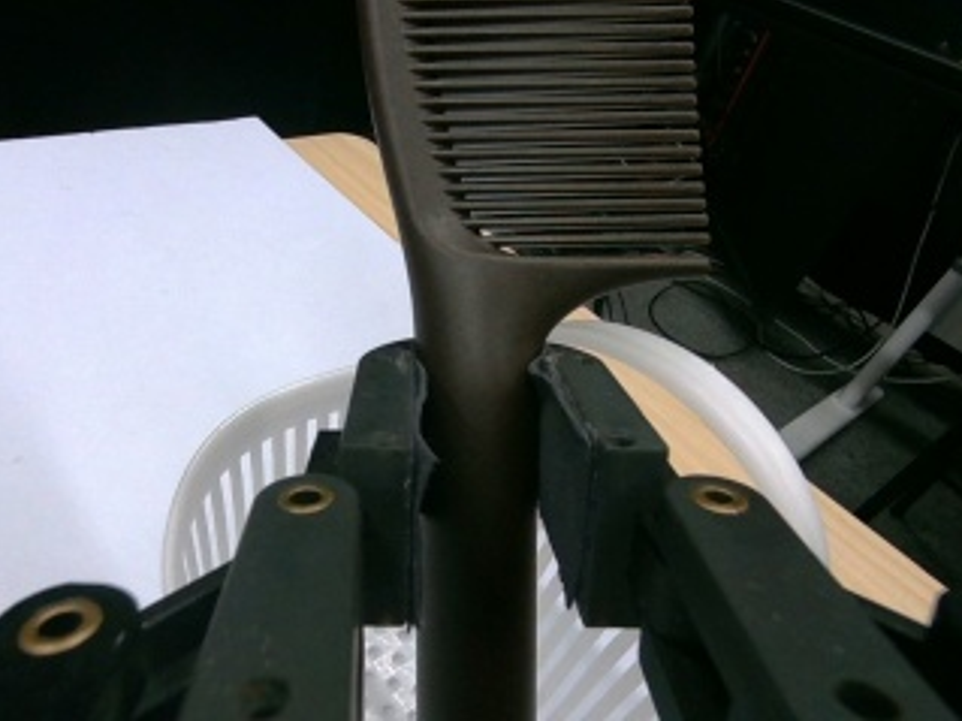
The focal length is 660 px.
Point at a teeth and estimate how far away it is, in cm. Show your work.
Position in the image: (556, 101)
Endpoints: (426, 123), (695, 123)
Size in pixels = 695 - 426 = 269 px
Real size ≈ 4.0 cm
Depth = focal length * real size / size in pixels = 660 * 4.0 / 269 = 9.8 cm
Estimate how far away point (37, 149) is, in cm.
40.3
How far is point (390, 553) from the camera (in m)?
0.08
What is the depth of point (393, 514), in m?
0.08
